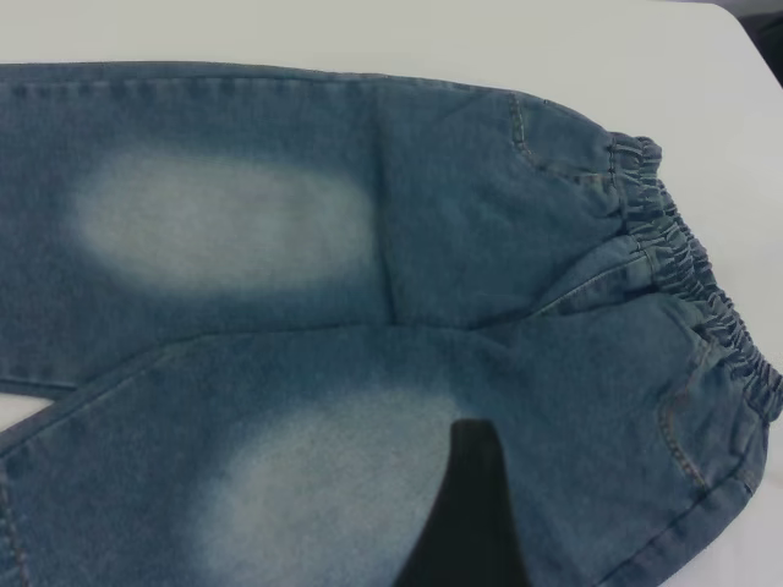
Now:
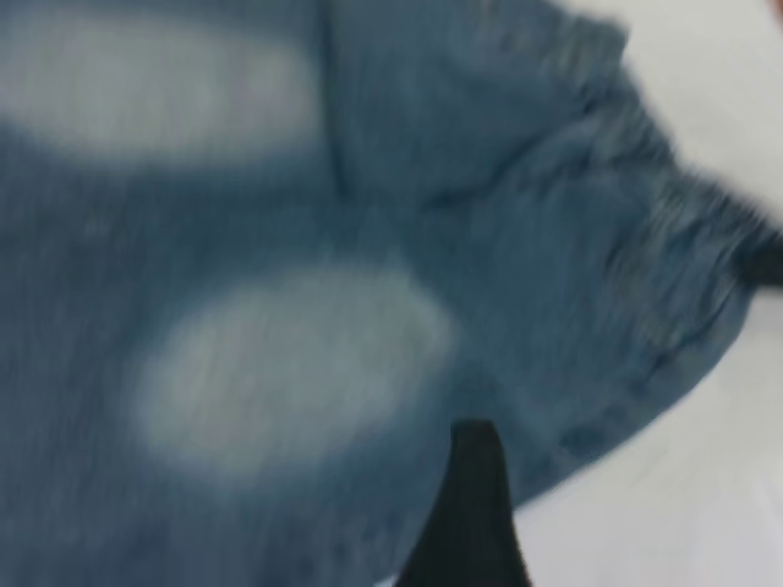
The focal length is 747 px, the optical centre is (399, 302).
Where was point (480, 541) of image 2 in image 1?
on the gripper
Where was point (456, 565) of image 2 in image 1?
on the gripper
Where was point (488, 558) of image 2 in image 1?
on the gripper
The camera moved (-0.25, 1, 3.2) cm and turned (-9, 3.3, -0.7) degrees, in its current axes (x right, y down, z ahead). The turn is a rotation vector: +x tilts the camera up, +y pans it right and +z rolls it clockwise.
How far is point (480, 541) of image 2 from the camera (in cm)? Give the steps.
Match in image 1: it moves with the camera, so can't triangulate
Estimated depth ≈ 9.0 cm
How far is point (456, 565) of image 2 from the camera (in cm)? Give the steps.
Match in image 1: it moves with the camera, so can't triangulate
Estimated depth ≈ 8.4 cm
